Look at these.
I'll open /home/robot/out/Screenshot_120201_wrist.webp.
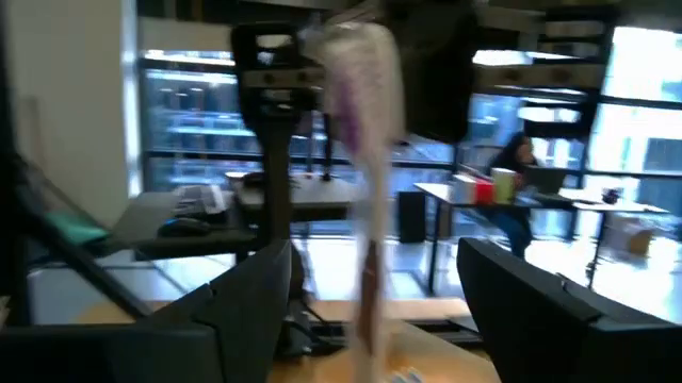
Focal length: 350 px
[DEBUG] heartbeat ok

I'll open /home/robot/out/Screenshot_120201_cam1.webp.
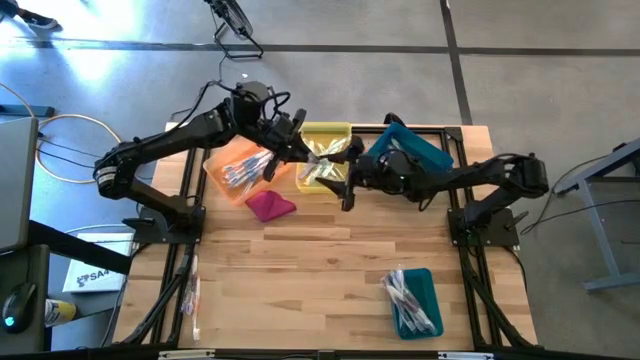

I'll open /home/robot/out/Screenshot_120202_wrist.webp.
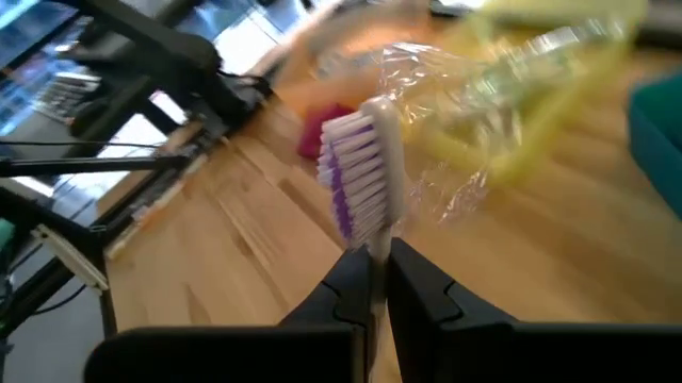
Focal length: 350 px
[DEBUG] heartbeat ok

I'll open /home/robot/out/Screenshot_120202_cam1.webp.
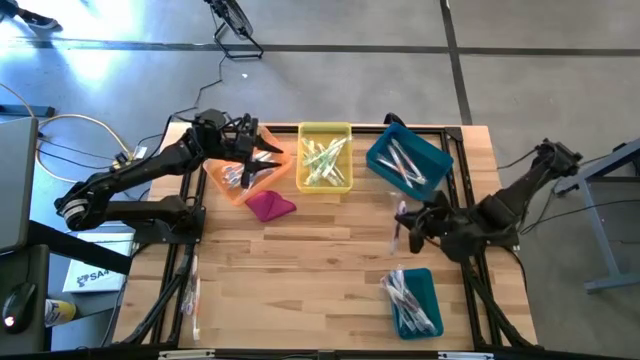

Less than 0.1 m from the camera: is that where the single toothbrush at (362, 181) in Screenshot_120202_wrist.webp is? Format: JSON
{"result": true}

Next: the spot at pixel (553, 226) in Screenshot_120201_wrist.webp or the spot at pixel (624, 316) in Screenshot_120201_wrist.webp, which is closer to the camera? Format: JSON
{"result": "spot at pixel (624, 316) in Screenshot_120201_wrist.webp"}

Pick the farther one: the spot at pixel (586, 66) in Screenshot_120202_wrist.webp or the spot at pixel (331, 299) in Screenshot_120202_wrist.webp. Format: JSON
{"result": "spot at pixel (586, 66) in Screenshot_120202_wrist.webp"}

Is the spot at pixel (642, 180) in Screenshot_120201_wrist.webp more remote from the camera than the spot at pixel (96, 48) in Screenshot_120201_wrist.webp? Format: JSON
{"result": true}

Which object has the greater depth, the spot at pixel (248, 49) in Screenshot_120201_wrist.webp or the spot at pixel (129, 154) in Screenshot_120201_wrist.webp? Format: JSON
{"result": "spot at pixel (129, 154) in Screenshot_120201_wrist.webp"}

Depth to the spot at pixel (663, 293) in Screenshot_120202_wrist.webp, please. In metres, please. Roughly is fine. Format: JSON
{"result_m": 0.3}

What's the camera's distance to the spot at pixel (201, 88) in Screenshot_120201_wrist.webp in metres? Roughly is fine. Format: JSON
{"result_m": 3.2}

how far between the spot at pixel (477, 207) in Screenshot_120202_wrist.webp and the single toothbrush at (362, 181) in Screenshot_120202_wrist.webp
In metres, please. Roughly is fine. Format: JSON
{"result_m": 0.3}

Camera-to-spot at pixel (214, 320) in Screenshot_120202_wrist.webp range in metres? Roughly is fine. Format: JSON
{"result_m": 0.4}

